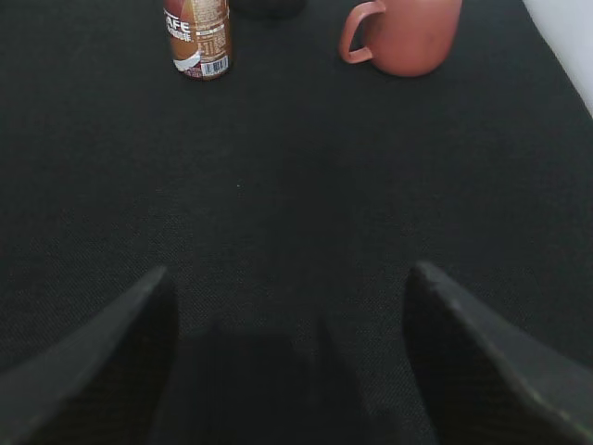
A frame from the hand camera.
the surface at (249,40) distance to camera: 41.4 centimeters
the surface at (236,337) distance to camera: 24.6 centimeters
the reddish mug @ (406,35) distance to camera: 36.1 centimeters
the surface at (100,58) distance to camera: 39.8 centimeters
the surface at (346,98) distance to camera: 36.6 centimeters
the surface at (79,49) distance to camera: 40.6 centimeters
